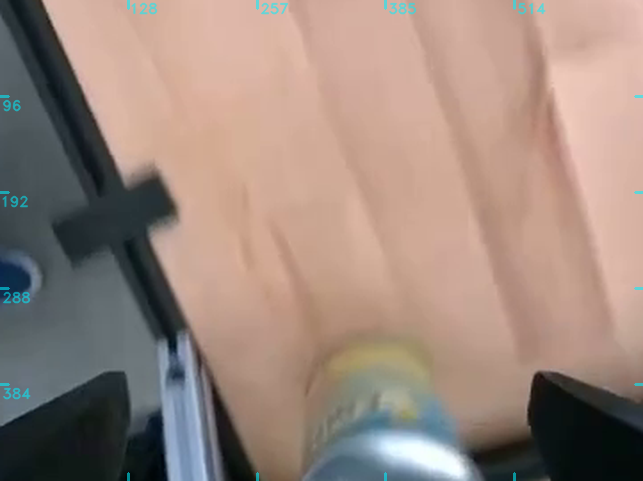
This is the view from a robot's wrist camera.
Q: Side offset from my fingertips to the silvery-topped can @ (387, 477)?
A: Right: 1 in
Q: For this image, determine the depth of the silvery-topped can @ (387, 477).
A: Approx. 8 in
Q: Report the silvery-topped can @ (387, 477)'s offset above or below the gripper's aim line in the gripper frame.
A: Down: 3 in
